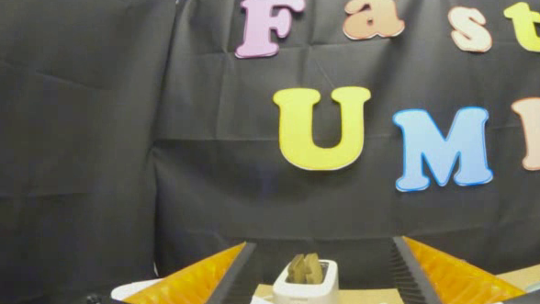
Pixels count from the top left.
Say the depth of the point at (182,165). Reply in plain English.

1.090 m, roughly.

What distance is the point at (257,99) from the camera at? Reply in plain English.

The depth is 1.057 m.

How much farther from the camera is the point at (379,288) than the point at (461,302)? Reply in plain English.

Approximately 0.737 m.

